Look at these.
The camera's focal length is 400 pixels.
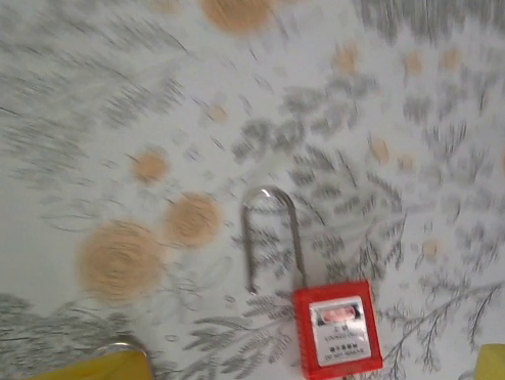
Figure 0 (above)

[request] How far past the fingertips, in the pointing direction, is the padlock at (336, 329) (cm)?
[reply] about 9 cm
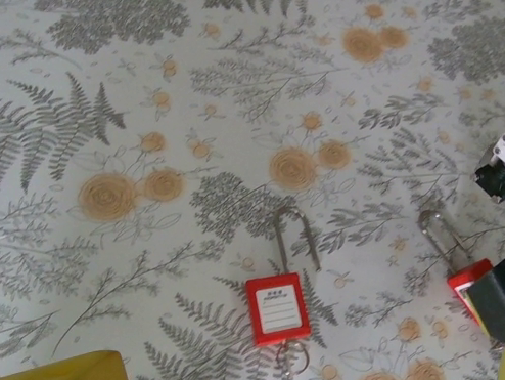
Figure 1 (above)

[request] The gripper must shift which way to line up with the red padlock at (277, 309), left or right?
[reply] left
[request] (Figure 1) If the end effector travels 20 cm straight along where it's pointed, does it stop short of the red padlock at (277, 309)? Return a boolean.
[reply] false
